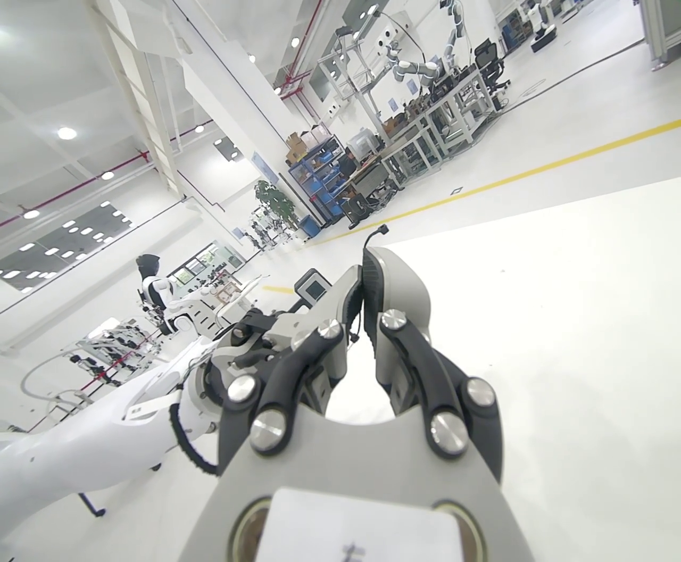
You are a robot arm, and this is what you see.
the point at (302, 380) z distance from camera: 0.074 metres
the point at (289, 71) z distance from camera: 6.225 metres
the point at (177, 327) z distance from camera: 2.486 metres
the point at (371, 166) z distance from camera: 4.297 metres
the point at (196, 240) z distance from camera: 6.354 metres
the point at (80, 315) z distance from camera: 5.045 metres
